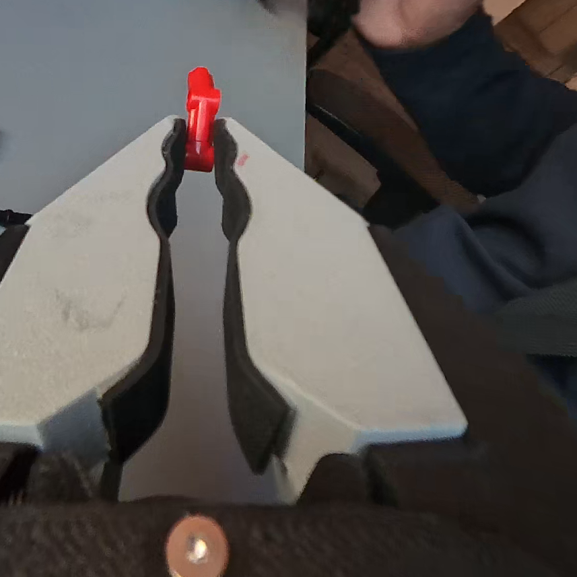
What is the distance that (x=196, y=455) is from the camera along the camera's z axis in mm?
182

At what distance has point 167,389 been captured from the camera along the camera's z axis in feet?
0.274

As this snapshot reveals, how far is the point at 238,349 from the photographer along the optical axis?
77mm

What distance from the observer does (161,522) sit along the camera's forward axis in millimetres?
57

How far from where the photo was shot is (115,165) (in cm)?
10.3

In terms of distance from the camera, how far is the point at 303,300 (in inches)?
3.32

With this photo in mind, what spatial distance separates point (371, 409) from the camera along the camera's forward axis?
73 mm

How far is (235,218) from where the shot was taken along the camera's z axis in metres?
0.110
